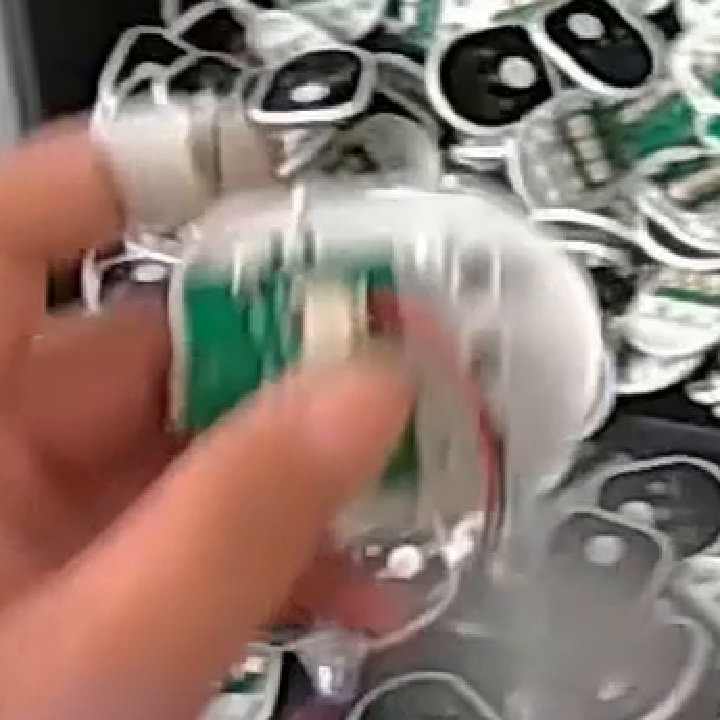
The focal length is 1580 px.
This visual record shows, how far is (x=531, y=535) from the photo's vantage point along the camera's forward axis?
60.2cm

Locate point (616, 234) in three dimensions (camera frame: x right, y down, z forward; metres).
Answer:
(0.104, -0.051, 0.637)

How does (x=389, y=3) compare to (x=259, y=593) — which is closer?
(x=259, y=593)

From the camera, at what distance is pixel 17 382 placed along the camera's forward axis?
213 millimetres

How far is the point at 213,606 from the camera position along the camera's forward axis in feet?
0.64

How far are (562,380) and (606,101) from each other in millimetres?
470

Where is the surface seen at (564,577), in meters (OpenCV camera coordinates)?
(0.077, 0.082, 0.596)

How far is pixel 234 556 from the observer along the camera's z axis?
0.20 metres

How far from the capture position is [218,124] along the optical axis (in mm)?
212

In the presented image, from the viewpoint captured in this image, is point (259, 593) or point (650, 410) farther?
point (650, 410)

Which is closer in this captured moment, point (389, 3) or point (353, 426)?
point (353, 426)

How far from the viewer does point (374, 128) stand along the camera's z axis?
70.0cm

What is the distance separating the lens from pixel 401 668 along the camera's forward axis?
60.3 cm

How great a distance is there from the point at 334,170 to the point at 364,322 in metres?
0.49

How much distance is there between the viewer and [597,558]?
59.7 cm

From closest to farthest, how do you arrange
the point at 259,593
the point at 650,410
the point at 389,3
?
the point at 259,593 < the point at 650,410 < the point at 389,3

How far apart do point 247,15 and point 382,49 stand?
0.06 m

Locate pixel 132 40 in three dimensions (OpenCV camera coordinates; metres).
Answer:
(-0.099, -0.141, 0.709)

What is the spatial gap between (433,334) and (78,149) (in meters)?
0.05

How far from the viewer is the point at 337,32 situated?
71.8 centimetres

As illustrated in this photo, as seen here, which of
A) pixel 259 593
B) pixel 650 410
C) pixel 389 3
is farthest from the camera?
pixel 389 3

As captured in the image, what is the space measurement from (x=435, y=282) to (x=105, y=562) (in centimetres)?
5.7

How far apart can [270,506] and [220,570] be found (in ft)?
0.03
